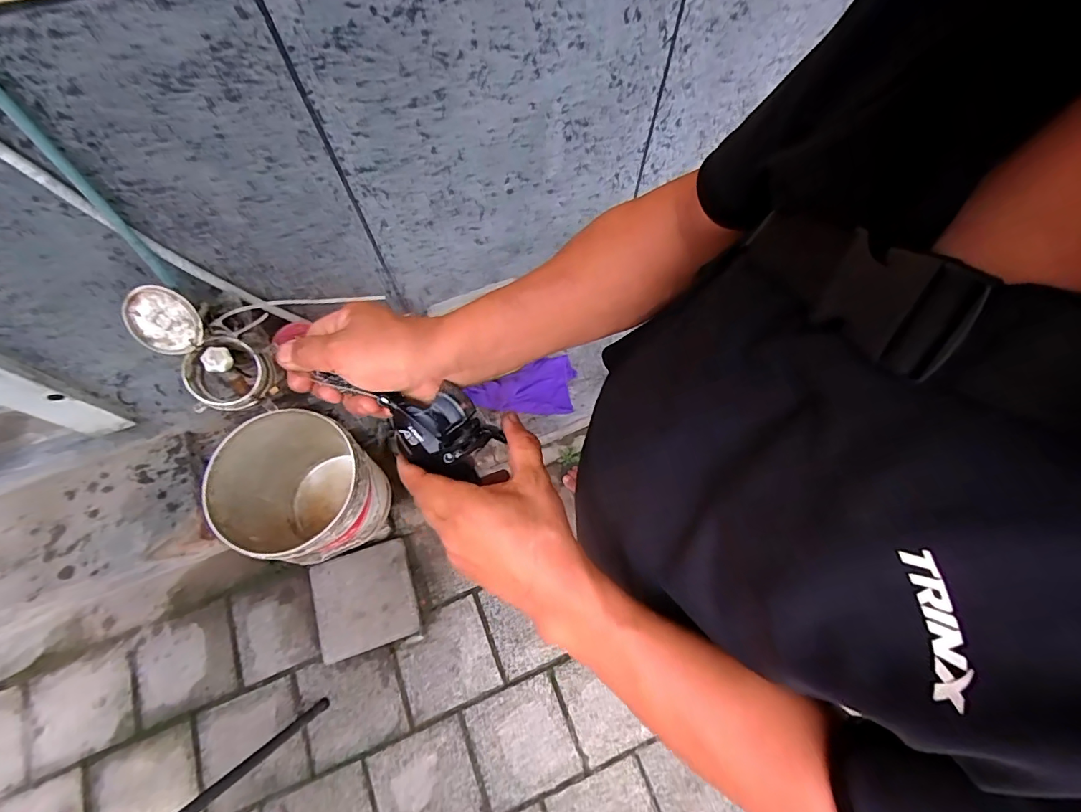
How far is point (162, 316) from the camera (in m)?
0.77
